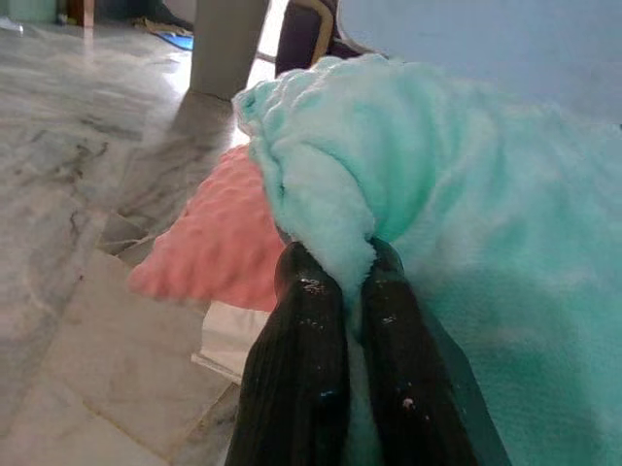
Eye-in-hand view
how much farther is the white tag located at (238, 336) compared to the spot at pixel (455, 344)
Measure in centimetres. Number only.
16.3
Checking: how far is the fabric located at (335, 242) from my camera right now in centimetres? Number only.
7.9
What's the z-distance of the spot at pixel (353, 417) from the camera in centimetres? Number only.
6.3
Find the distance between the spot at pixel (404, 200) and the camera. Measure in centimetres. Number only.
11.0
